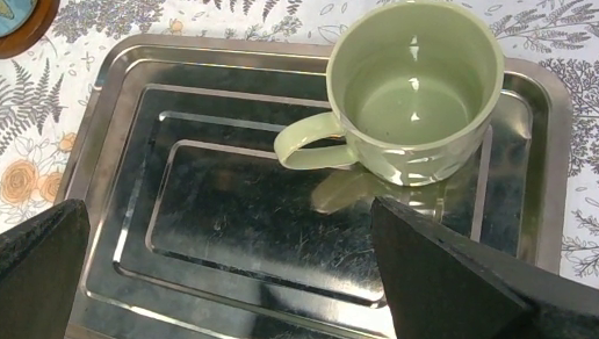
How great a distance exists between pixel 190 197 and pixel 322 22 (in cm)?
16.9

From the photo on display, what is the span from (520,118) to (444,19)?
0.097 m

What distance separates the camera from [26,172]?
0.409 m

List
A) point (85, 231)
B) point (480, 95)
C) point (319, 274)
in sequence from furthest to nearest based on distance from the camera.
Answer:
point (319, 274), point (480, 95), point (85, 231)

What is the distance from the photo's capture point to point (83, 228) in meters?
0.141

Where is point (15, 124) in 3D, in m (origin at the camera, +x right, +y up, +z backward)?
(-0.259, 0.040, -0.426)

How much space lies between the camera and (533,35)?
356mm

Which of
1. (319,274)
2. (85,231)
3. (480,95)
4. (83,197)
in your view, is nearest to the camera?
(85,231)

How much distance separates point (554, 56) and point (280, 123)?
186mm

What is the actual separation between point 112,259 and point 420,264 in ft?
1.010

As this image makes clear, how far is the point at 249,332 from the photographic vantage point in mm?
335

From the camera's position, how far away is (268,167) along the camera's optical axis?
36.5 cm

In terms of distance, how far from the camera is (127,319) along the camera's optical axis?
0.353m

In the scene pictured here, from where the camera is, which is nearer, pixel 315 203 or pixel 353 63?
pixel 353 63

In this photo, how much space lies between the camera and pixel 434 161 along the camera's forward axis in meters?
0.278

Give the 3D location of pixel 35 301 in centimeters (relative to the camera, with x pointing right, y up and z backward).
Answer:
(-5.8, -2.9, -10.5)

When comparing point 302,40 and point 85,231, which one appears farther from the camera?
point 302,40

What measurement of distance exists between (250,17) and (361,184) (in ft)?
0.549

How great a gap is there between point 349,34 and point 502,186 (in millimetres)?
137

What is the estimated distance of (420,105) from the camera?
35.2 cm

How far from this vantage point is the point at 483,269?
3.73 inches

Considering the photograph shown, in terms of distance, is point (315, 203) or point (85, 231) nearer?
point (85, 231)

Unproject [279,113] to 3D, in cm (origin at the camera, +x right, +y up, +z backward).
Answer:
(-1.6, 4.2, -37.6)
